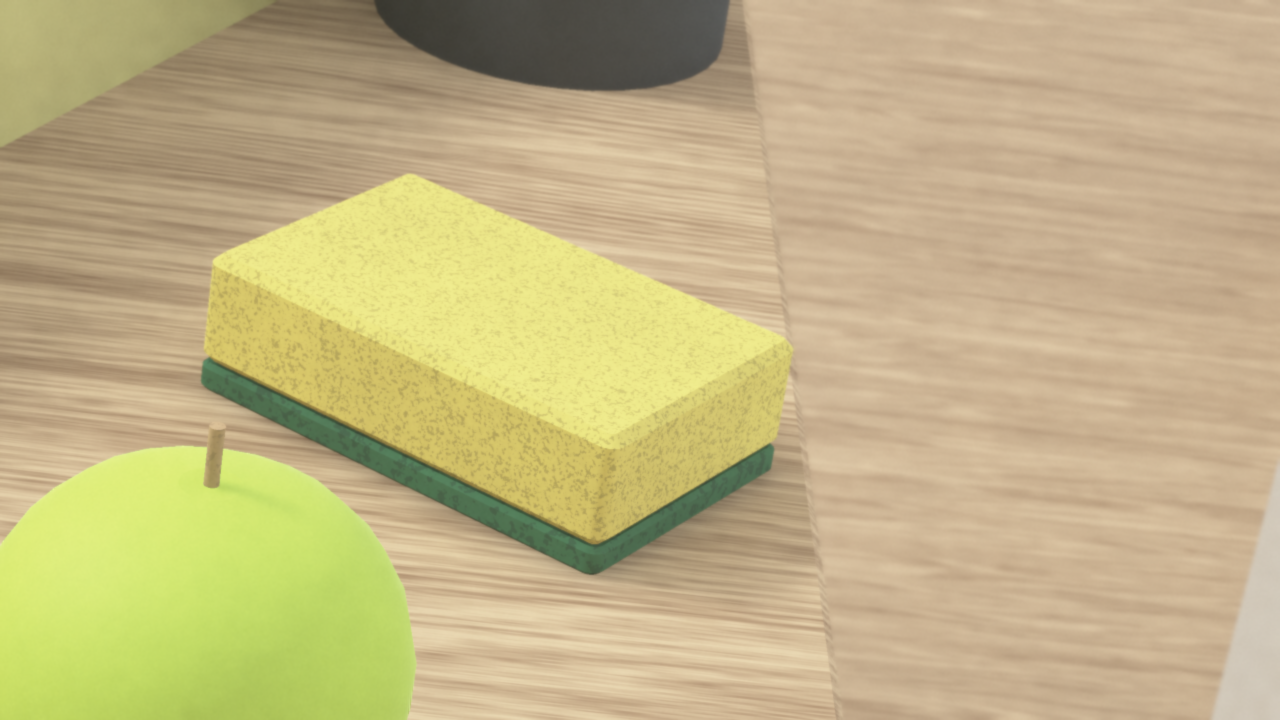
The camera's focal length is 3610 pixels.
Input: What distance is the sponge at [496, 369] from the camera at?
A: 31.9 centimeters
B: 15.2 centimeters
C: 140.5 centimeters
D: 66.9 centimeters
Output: D
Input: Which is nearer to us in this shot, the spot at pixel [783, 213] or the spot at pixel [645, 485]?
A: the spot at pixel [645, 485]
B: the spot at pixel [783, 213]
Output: A
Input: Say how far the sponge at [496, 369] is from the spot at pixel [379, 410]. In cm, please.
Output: 2.7 centimeters
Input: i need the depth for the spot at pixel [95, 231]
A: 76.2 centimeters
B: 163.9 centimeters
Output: A
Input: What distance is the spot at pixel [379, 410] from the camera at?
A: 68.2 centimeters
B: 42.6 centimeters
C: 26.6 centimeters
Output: A
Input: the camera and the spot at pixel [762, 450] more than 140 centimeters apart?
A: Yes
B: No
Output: B
